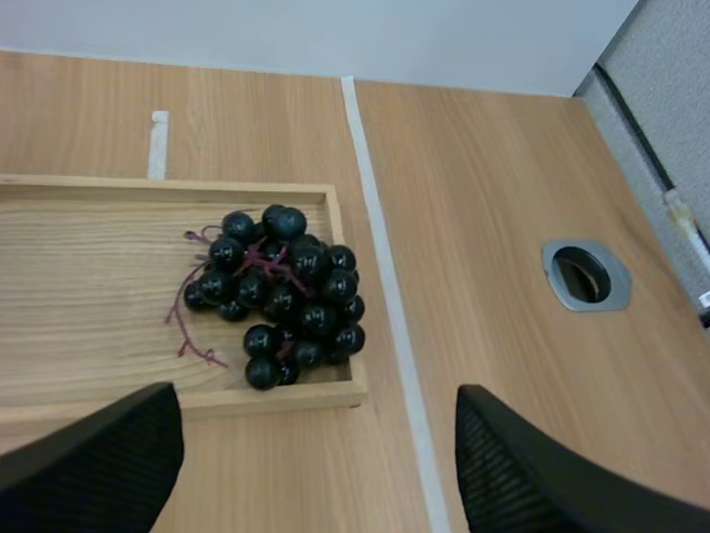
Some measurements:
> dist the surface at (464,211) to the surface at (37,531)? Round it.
Roughly 39 centimetres.
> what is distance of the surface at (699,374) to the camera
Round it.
Roughly 38 centimetres.
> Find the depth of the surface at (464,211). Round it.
42 centimetres or so.
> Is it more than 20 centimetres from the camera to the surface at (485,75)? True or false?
True.
